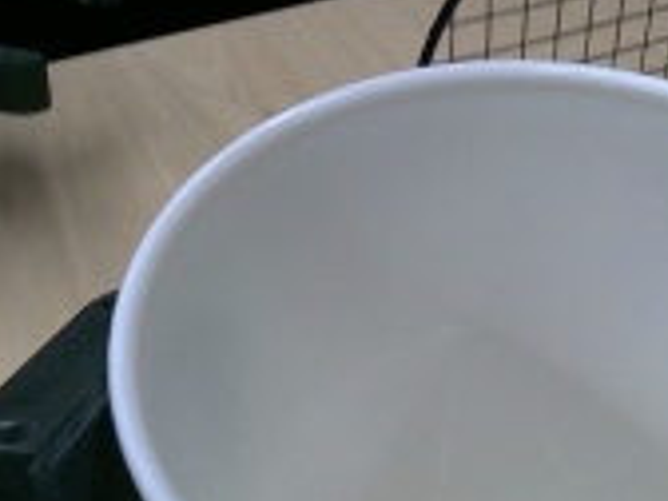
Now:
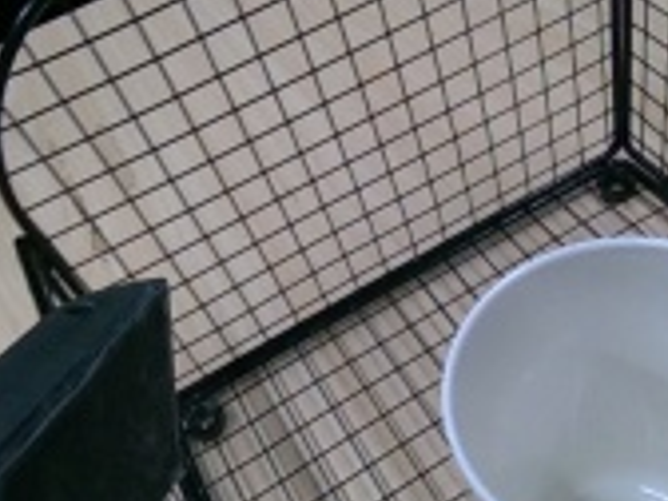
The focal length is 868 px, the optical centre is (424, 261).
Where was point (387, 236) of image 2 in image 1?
hidden
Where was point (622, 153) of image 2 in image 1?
out of view
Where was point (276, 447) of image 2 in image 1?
hidden
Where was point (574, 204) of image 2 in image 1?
out of view
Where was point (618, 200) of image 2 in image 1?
out of view
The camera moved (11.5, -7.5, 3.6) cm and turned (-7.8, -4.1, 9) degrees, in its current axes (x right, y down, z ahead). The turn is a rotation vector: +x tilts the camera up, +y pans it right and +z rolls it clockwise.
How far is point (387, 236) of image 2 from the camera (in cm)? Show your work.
Match in image 1: hidden, so can't triangulate
Depth ≈ 34.3 cm
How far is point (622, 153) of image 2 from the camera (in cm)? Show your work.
Match in image 1: out of view, so can't triangulate
Depth ≈ 34.4 cm
